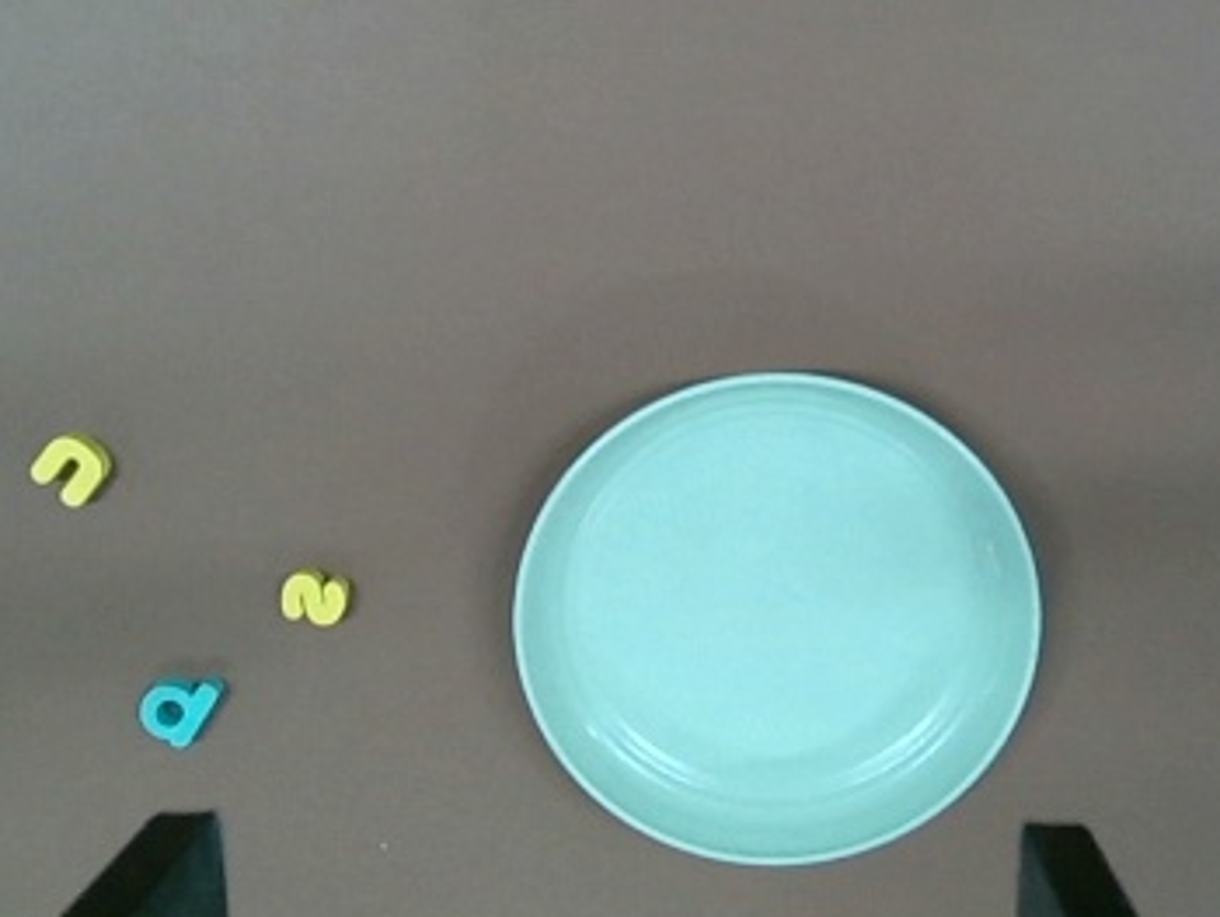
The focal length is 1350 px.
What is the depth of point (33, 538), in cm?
52.8
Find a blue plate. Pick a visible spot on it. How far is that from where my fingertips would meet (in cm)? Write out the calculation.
Where the fingertips would meet: pixel (634, 852), depth: about 16.4 cm
Blue plate: pixel (779, 590), depth: about 52.5 cm
Forward = object depth - fingertip depth = 52.5 - 16.4 = 36.1 cm
Right of the fingertips: about 3.2 cm
Down from the fingertips: about 3.0 cm
Distance = sqrt(forward^2 + right^2 + down^2) = sqrt(36.1^2 + 3.2^2 + 3.0^2) = 36.4 cm
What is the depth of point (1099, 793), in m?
0.546
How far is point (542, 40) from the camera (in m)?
0.485
